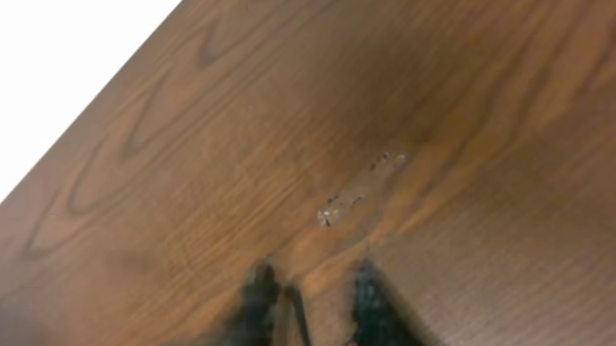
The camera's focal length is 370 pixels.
The surface at (543, 301) has a depth from the camera of 0.217 m.
The range from the camera to the surface at (311, 99) is 0.312 m.
Of the surface at (24, 133) and the surface at (378, 178), the more distant from the viewpoint is the surface at (24, 133).
From the camera's viewpoint, the closer of the surface at (108, 343) and the surface at (263, 232) is the surface at (263, 232).
From where the picture was taken, the surface at (9, 206) is about 0.490 m away.
The estimated distance from the surface at (24, 133) to the surface at (378, 178) is 0.434 m.
